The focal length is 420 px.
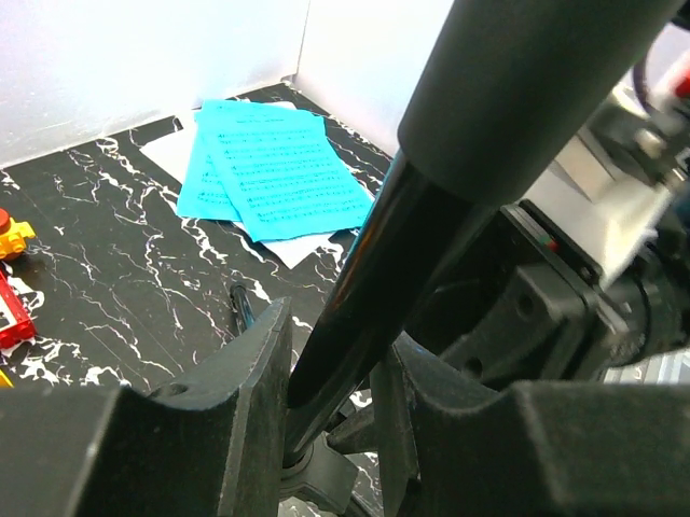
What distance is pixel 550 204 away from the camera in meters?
0.160

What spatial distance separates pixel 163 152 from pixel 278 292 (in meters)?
0.290

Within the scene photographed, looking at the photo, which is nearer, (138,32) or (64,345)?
(64,345)

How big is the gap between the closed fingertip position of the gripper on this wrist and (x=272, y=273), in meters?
0.390

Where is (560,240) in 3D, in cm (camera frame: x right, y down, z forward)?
(8.2, -0.8, 15.4)

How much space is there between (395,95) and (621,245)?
666mm

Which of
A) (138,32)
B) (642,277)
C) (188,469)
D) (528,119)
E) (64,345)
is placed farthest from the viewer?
(138,32)

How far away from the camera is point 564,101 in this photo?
0.056m

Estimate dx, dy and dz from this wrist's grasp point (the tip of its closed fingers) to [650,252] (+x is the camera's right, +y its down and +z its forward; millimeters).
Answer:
(140, -22, 35)

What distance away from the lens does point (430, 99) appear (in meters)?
0.064

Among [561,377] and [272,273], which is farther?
[272,273]

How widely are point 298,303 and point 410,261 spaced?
1.431 ft

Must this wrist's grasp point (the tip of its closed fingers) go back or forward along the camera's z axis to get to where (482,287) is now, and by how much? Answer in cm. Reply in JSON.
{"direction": "forward", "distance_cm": 3.5}

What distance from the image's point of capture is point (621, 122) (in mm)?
111

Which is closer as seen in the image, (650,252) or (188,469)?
(188,469)

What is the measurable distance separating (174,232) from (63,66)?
0.247 metres

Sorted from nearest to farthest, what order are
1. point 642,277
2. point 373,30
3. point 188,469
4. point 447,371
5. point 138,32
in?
1. point 188,469
2. point 447,371
3. point 642,277
4. point 138,32
5. point 373,30

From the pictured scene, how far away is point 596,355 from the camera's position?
0.138 meters

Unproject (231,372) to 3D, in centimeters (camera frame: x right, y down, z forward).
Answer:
(-2.1, 2.2, 8.5)

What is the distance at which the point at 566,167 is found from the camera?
13.1cm

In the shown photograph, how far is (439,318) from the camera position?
0.631 ft

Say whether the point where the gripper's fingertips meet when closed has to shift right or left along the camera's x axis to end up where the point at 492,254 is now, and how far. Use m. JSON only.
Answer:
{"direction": "right", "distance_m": 0.066}

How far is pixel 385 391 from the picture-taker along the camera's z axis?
74mm

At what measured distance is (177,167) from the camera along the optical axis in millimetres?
605

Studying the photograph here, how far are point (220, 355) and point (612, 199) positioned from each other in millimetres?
128

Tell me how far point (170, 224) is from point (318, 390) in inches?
18.82

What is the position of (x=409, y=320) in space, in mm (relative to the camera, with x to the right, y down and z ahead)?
(17, 14, 99)
